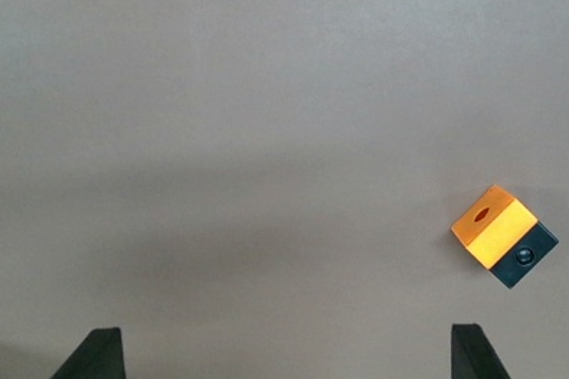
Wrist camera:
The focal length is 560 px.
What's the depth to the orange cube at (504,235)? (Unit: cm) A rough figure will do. 56
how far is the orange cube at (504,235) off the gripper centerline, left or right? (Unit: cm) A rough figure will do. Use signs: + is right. 20
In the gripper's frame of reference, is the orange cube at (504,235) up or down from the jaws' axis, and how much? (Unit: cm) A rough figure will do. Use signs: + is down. 9
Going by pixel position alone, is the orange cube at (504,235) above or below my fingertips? above
